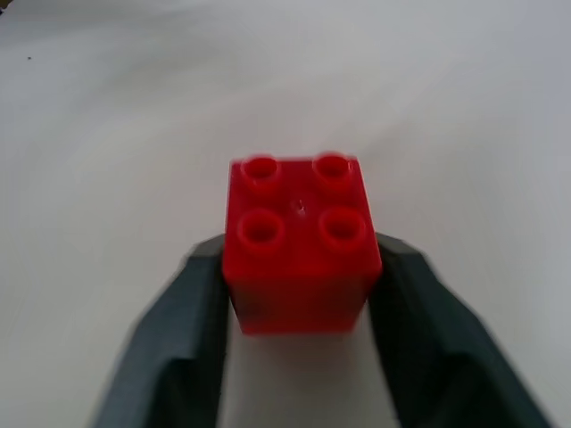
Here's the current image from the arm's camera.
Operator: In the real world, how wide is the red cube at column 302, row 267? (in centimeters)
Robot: Best guess: 3.2 centimeters.
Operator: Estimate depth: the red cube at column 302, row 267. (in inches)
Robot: Roughly 2.7 inches from the viewpoint.
